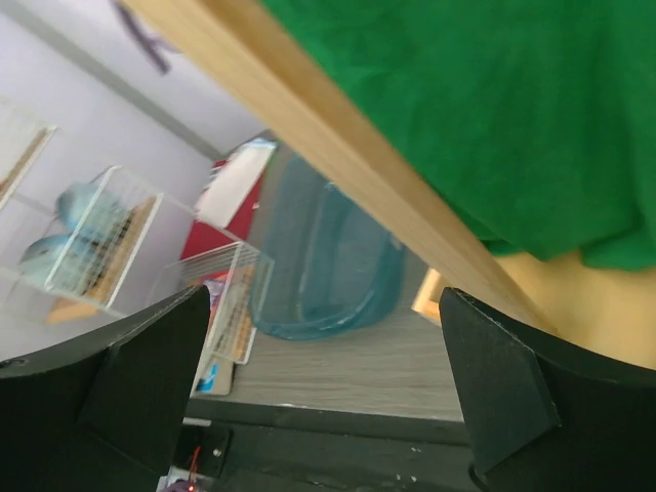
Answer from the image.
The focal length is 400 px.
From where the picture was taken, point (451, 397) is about 16.7 inches away.
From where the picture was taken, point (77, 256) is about 21.6 inches away.
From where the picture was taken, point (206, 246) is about 36.9 inches away.
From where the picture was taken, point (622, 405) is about 2.2 inches away.
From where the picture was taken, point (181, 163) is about 43.7 inches away.
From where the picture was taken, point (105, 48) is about 36.9 inches away.
